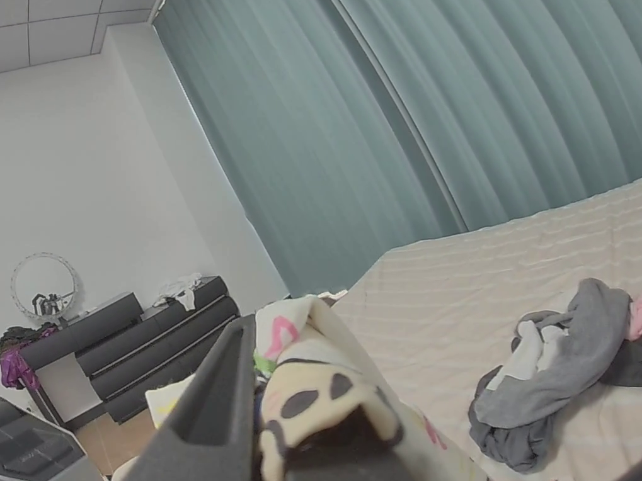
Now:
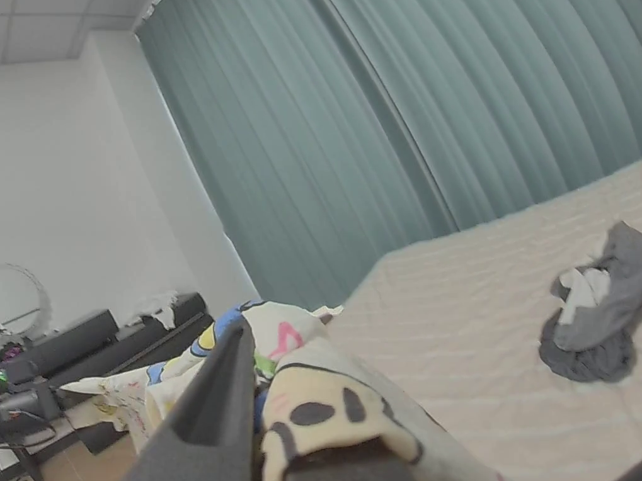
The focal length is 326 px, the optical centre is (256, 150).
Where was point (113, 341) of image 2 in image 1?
[138, 321]
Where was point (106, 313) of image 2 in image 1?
[131, 296]
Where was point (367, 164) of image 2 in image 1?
[373, 154]
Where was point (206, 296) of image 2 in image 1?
[227, 279]
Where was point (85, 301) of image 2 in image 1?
[113, 285]
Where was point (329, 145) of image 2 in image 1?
[335, 134]
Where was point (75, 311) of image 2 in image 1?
[105, 294]
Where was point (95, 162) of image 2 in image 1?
[120, 153]
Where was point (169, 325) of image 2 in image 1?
[189, 307]
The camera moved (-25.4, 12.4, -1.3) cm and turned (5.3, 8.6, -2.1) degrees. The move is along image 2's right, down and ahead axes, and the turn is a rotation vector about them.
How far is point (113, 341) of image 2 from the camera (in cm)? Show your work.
Match in image 1: (138, 321)
Lens distortion: too large to triangulate
Estimated depth ≈ 177.9 cm
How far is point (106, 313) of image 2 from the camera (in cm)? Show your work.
Match in image 1: (131, 296)
Lens distortion: too large to triangulate
Estimated depth ≈ 180.8 cm
